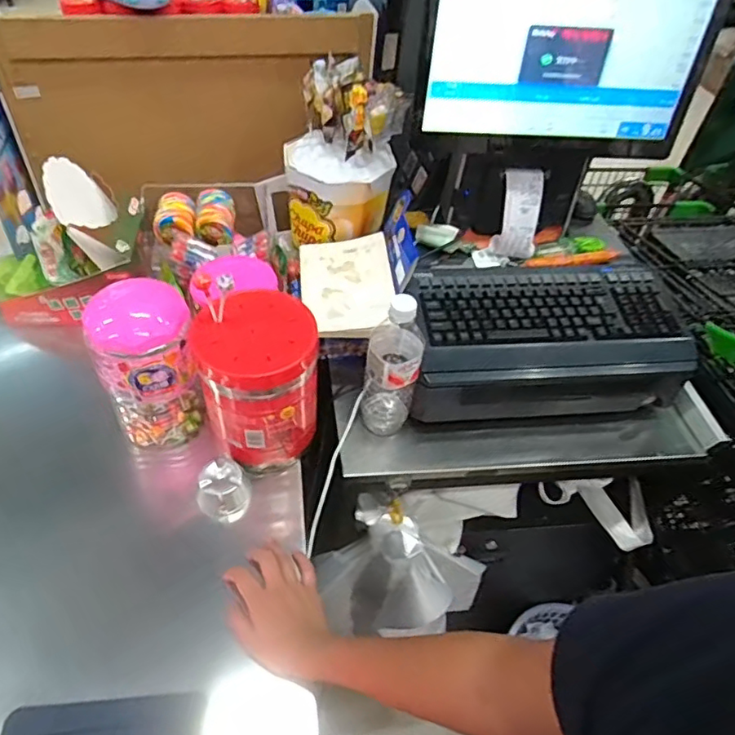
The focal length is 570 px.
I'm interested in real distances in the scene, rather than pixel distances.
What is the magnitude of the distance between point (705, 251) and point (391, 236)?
735 mm

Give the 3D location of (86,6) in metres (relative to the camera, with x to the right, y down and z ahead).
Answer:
(-0.407, -0.522, 0.811)

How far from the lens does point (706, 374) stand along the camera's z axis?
3.131 feet

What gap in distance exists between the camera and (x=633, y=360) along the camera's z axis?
2.714 ft

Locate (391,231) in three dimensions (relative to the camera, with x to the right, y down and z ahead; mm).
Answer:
(37, -215, 910)

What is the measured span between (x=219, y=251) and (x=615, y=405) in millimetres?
652

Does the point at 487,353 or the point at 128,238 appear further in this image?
the point at 128,238

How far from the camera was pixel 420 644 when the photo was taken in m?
0.49

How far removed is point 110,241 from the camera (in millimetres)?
854

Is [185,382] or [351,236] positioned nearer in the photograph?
[185,382]

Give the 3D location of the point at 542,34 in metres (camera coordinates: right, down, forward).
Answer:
(0.217, -0.416, 0.736)

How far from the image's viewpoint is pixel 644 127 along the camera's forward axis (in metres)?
0.83

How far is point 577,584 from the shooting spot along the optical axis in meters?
1.24

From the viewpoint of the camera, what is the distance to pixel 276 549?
672 mm

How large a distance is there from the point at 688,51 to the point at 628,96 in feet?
0.28

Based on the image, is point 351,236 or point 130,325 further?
point 351,236

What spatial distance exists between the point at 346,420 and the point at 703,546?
2.433 ft

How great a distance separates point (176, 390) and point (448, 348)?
0.36 metres

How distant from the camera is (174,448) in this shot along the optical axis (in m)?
0.82

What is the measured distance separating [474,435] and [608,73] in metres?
0.56

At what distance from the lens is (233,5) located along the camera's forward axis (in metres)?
0.87
